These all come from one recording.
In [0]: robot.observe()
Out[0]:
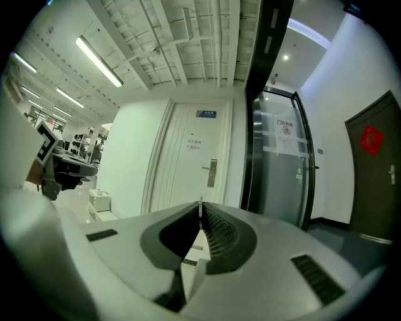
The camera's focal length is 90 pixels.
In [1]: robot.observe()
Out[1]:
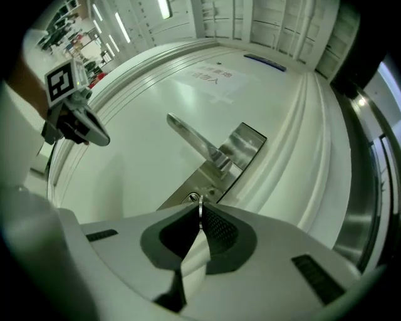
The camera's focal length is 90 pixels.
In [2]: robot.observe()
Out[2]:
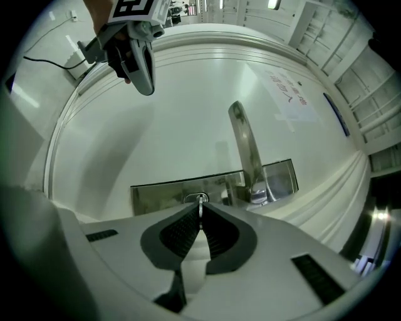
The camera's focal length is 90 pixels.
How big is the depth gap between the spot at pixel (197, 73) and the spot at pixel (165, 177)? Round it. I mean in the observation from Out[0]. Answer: 0.4 m.
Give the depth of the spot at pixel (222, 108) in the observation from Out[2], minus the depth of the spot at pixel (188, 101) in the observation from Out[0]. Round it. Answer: -1.3 m.
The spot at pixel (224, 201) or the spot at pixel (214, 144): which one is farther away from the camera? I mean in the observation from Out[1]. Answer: The spot at pixel (214, 144).
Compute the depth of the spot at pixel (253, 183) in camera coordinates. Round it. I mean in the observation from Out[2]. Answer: 0.1 m.
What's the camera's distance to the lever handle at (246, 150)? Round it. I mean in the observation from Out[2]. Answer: 0.1 m.
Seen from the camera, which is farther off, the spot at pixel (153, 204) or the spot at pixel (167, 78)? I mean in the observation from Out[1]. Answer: The spot at pixel (167, 78).
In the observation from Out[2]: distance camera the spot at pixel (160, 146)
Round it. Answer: 0.2 m.
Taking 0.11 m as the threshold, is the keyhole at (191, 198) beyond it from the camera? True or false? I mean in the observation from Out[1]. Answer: True.
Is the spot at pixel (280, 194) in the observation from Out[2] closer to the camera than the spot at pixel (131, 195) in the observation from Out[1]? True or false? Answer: True.
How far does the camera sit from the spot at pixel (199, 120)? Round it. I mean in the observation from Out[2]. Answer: 0.2 m.
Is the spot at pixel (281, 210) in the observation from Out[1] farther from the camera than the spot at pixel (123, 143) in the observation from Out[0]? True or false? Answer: False.
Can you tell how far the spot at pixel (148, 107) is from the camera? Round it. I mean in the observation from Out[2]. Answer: 0.2 m.
